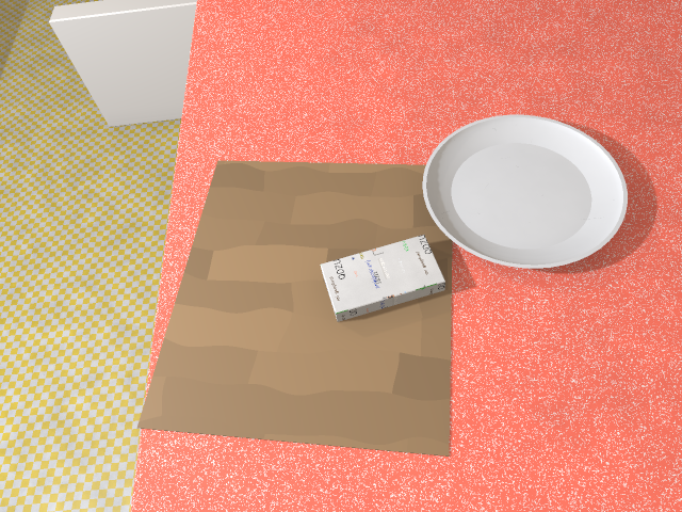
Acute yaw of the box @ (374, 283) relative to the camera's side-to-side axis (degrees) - 16°
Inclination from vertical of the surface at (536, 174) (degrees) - 90°
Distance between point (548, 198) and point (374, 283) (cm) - 22.8 cm
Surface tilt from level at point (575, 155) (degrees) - 22°
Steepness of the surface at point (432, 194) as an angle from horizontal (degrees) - 31°
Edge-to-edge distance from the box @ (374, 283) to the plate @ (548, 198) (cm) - 1.8 cm
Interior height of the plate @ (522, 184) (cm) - 1.5 cm
